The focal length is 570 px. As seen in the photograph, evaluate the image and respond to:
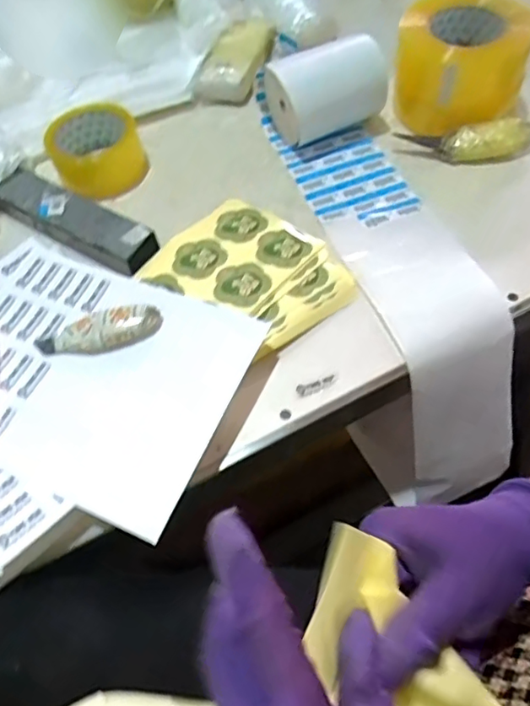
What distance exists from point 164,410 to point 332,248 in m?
0.233

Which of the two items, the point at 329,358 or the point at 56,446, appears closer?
the point at 56,446

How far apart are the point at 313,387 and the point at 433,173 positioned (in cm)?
29.3

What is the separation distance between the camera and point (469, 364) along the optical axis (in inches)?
20.64

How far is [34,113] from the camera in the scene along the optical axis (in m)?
0.671

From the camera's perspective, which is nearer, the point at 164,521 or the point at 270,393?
the point at 164,521

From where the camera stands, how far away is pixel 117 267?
0.571m

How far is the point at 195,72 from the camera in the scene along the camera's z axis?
0.710m

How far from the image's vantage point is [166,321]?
1.651 ft

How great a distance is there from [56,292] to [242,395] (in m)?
0.201

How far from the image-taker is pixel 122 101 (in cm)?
68.6

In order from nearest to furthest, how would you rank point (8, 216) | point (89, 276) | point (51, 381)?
1. point (51, 381)
2. point (89, 276)
3. point (8, 216)

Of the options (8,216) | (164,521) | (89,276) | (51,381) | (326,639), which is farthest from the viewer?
(8,216)

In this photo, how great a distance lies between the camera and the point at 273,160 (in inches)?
25.94

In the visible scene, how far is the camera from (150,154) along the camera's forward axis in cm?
67.0

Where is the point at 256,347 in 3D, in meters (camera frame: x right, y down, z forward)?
(-0.008, -0.005, 0.492)

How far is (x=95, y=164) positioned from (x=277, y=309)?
0.281 m

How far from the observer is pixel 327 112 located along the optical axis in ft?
2.179

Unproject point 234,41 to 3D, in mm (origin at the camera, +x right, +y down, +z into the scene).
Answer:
(-38, -382, 723)

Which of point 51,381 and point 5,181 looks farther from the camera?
point 5,181

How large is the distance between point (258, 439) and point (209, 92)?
455 mm

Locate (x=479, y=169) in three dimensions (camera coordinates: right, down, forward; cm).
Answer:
(23.1, -19.7, 62.7)

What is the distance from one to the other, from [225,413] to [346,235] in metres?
0.226
